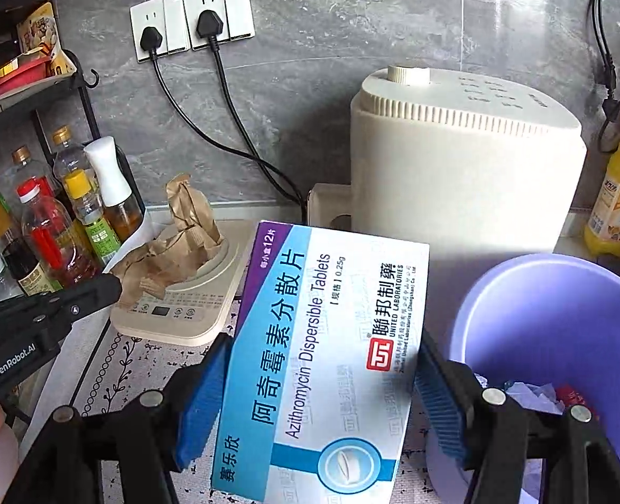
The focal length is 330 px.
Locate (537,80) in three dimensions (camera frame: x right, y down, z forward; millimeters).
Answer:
(306, -233, 314)

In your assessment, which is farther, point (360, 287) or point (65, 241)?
point (65, 241)

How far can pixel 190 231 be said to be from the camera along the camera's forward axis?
17.3 cm

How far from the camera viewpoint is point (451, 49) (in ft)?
1.046

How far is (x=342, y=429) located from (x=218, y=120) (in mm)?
429

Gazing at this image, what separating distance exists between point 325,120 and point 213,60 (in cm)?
17.4

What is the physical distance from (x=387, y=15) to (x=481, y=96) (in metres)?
0.193

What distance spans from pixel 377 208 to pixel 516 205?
0.350 ft

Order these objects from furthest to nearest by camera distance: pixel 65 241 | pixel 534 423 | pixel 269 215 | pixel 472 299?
1. pixel 269 215
2. pixel 65 241
3. pixel 472 299
4. pixel 534 423

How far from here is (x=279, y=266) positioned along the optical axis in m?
0.117

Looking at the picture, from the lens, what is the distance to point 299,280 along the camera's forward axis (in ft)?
0.377

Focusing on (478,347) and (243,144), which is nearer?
(478,347)

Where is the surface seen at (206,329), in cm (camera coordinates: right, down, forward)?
(-11.7, 8.8, 34.8)

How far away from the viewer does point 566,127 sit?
0.528 feet

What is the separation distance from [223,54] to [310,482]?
442 mm

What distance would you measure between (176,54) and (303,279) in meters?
0.411

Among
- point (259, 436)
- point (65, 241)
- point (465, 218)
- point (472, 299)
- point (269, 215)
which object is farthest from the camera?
point (269, 215)

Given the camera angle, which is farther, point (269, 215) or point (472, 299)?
point (269, 215)

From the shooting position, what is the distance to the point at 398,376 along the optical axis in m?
0.101

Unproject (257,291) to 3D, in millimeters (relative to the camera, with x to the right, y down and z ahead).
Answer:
(-19, 14, 114)

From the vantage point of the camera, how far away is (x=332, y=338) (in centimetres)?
10.7

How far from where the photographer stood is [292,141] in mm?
432

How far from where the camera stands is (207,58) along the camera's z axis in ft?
1.184
